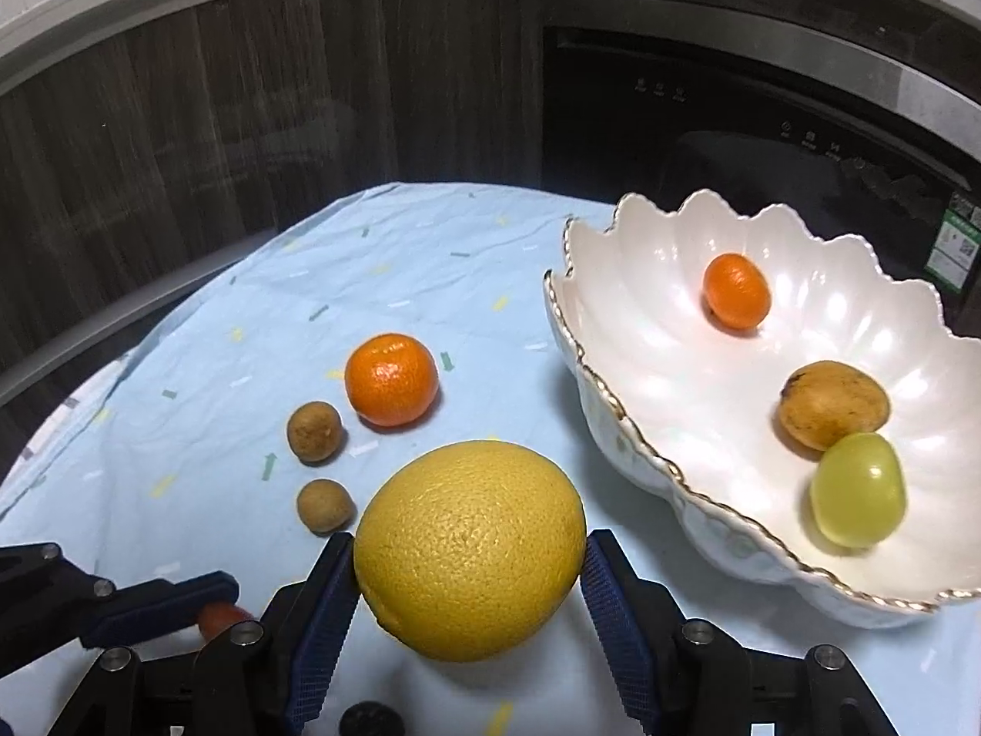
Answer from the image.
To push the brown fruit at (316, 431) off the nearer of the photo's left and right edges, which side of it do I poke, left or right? right
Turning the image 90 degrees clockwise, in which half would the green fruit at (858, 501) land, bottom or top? bottom
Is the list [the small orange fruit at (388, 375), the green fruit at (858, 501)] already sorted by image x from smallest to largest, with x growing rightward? yes
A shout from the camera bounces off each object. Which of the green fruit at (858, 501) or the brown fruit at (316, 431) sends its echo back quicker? the green fruit
